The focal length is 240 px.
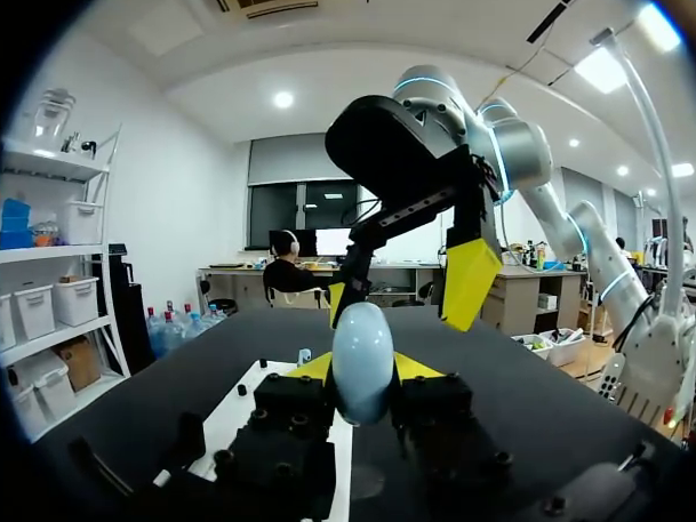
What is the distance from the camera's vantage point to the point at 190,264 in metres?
2.24

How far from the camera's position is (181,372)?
0.919 feet

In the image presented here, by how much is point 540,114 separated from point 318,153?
283.5 centimetres

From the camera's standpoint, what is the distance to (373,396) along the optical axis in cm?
8.0

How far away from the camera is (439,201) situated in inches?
6.27

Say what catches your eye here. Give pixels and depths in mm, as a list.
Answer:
- earbud case (362, 348): 80 mm

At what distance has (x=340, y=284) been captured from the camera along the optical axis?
186mm

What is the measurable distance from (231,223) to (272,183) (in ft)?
2.64

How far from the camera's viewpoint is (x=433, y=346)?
412 mm

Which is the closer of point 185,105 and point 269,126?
point 185,105

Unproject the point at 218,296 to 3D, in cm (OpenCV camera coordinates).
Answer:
(-165.7, 44.5, 274.2)

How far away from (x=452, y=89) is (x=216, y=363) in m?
0.52

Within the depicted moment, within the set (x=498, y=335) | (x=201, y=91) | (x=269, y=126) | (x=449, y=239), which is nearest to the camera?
(x=449, y=239)

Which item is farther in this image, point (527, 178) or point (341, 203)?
point (341, 203)

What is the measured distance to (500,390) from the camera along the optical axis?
0.783 feet

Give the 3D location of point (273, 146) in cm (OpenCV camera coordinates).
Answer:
(-107.9, -162.9, 305.5)

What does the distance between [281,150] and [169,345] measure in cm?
279.2

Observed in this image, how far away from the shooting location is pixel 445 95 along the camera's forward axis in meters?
0.20
